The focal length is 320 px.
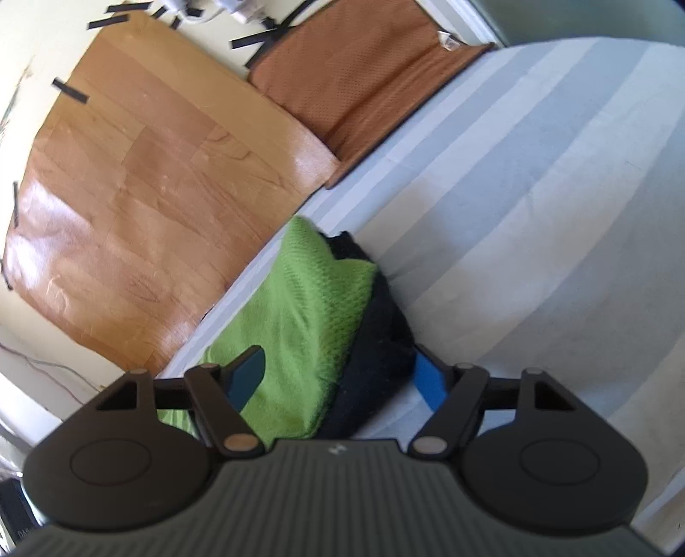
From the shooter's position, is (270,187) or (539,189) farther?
(270,187)

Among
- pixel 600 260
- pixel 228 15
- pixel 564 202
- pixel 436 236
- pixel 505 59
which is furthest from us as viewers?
pixel 228 15

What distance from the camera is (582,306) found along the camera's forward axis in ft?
0.34

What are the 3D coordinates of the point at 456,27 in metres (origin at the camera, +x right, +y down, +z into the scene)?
(0.230, -0.466, 0.437)

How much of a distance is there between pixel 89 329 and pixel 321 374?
2.593 ft

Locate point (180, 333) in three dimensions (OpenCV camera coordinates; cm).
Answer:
(-36.2, 13.8, 68.7)

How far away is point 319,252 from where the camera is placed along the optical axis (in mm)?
201

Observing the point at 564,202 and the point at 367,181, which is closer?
the point at 564,202

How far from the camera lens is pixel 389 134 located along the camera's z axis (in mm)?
415

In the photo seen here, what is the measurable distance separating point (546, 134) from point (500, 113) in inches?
2.89

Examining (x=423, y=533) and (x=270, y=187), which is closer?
(x=423, y=533)

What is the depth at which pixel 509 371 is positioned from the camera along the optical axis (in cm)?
11.7

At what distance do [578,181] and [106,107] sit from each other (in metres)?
0.70

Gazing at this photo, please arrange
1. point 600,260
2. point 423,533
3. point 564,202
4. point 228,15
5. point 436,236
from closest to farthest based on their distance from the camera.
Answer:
1. point 423,533
2. point 600,260
3. point 564,202
4. point 436,236
5. point 228,15

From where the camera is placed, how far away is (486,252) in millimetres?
165

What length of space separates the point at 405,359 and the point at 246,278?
1.460 ft

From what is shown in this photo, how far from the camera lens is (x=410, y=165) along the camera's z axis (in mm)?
303

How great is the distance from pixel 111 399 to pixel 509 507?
0.310 ft

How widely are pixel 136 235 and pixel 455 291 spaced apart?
2.055 ft

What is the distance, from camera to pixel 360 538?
34mm

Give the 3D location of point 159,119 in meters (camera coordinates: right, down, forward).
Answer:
(-0.321, -0.286, 0.476)

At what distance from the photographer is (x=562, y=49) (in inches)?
7.78

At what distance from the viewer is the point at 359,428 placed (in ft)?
0.53
